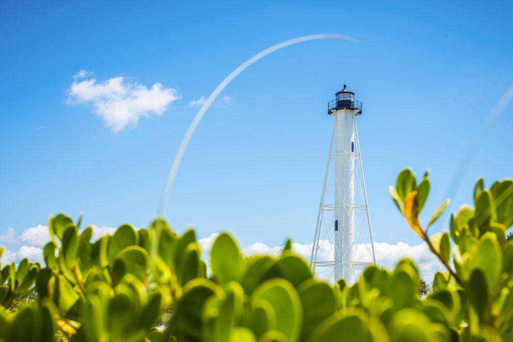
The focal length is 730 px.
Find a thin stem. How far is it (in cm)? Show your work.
Pixel: (442, 260)
Edge pixels: (423, 232), (462, 286)
Apparent size = √((462 − 423)² + (286 − 232)²) = 67 px
Real size ≈ 8.8 cm
Depth = focal length × real size / apparent size = 730 × 8.8 / 67 = 95.9 cm
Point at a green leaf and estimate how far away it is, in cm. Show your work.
Pixel: (490, 259)
Edge pixels: (487, 233), (493, 292)
Apparent size = √((493 − 487)² + (292 − 233)²) = 59 px
Real size ≈ 6.4 cm
Depth = focal length × real size / apparent size = 730 × 6.4 / 59 = 79.2 cm
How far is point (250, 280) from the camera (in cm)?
77.2
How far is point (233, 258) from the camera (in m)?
0.763
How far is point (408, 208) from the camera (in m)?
0.958
